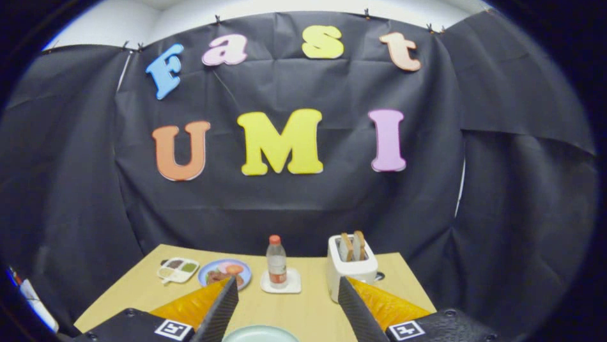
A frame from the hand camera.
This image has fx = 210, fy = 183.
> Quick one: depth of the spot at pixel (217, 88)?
0.837 m
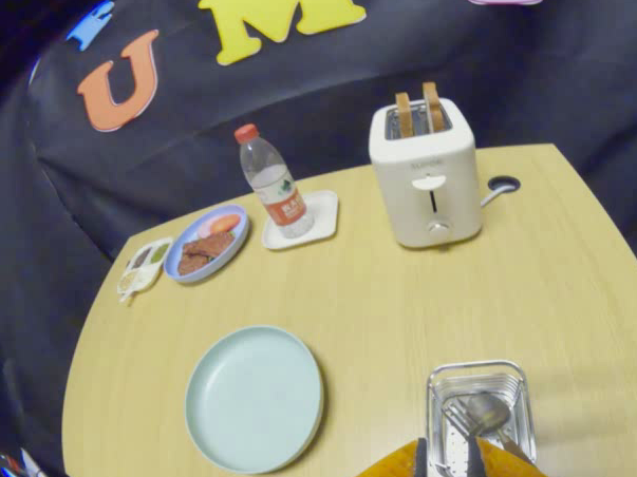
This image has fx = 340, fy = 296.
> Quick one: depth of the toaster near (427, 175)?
0.364 m
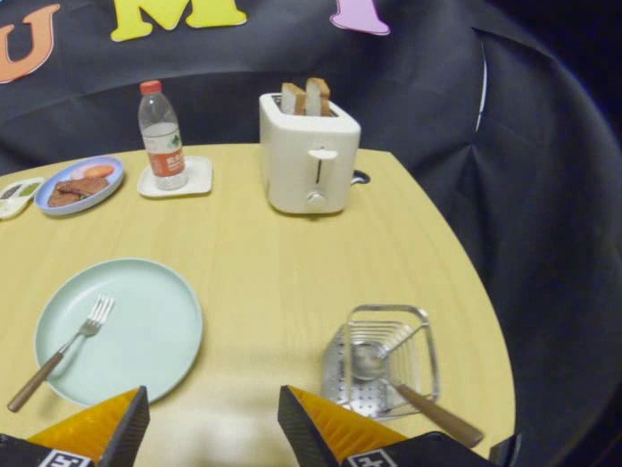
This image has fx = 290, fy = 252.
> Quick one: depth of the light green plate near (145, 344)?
0.239 m
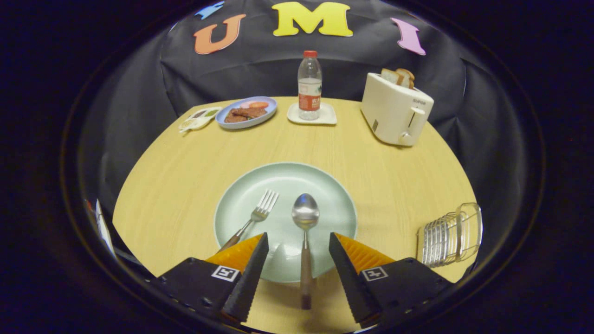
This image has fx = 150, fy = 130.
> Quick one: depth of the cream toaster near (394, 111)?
0.251 m
